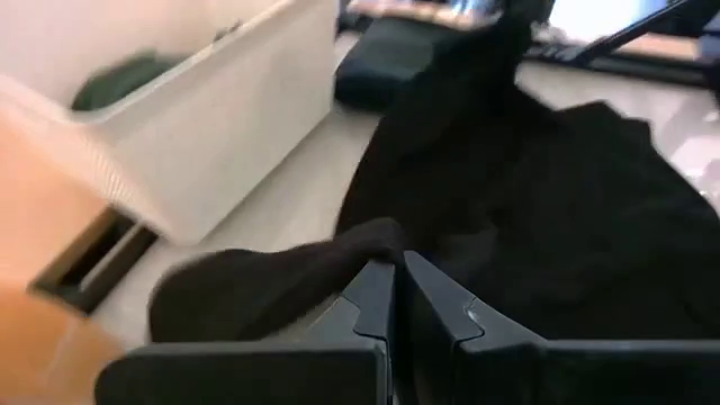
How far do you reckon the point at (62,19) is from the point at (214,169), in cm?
26.5
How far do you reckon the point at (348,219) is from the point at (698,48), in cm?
76.1
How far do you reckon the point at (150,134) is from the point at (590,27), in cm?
83.4
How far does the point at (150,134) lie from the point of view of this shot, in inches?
12.1
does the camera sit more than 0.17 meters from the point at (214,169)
yes
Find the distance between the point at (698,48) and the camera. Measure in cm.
66.5
